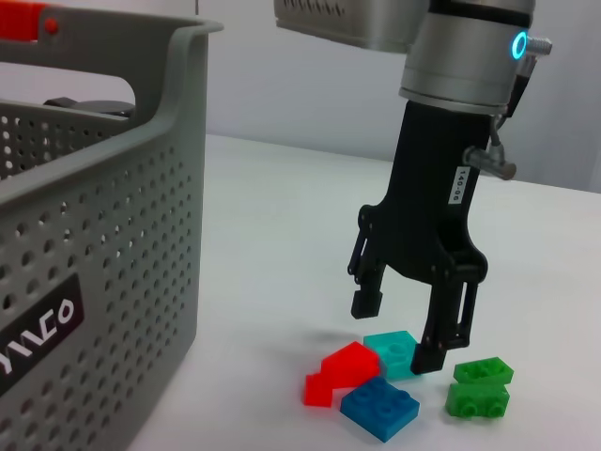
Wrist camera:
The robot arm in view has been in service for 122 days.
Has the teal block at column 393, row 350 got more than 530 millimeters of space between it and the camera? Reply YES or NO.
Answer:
NO
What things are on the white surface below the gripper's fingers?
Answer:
Red, teal, blue and green toy bricks
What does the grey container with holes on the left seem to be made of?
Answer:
It seems to be made of plastic.
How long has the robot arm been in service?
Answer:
122 days
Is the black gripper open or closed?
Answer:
The gripper is open, with its two fingers spread apart.
